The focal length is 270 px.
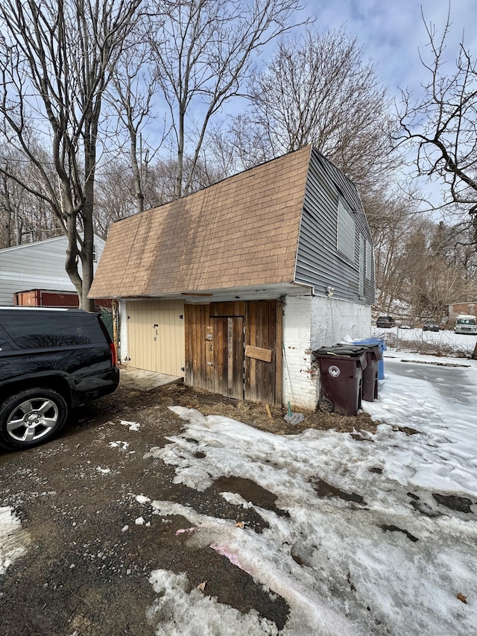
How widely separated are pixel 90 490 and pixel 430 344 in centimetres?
1678

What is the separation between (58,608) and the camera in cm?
164

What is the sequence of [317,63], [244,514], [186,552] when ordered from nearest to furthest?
1. [186,552]
2. [244,514]
3. [317,63]

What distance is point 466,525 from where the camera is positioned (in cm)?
241

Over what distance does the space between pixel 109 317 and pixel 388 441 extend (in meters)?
10.6

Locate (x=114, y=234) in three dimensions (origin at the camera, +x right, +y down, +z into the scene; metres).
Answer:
(-3.93, -2.64, 8.39)

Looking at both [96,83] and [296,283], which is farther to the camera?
[96,83]

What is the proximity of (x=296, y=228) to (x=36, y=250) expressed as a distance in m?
15.1

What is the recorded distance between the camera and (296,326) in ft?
16.7

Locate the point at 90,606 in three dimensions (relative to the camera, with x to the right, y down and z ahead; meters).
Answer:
(-0.92, 1.80, 1.65)

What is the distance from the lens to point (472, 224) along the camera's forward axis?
1083 centimetres

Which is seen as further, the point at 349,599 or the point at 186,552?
the point at 186,552

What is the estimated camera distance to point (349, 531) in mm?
2287

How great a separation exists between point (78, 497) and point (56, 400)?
1.60 m

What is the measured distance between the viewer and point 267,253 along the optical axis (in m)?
4.54

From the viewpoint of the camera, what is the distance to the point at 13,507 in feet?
8.23

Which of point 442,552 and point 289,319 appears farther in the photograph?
point 289,319

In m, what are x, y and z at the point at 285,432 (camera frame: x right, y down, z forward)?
(0.74, 1.83, 4.24)

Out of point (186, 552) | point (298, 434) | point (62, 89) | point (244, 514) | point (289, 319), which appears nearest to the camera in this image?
point (186, 552)

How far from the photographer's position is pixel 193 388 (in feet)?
21.9

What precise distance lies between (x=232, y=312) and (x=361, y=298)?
5.14 meters

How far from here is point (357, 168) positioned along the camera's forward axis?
13094 mm

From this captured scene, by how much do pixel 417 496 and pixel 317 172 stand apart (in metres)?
5.36
